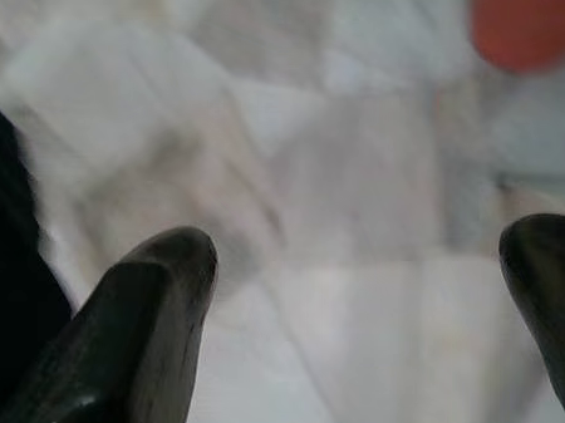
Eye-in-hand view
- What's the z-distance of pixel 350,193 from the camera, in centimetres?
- 82.6 centimetres
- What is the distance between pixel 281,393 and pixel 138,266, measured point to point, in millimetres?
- 673 millimetres
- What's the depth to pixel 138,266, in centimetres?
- 7.2 centimetres
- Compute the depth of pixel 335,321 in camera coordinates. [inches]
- 29.3 inches
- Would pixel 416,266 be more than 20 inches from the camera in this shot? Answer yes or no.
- yes
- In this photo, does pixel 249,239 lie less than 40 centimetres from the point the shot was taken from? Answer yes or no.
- no
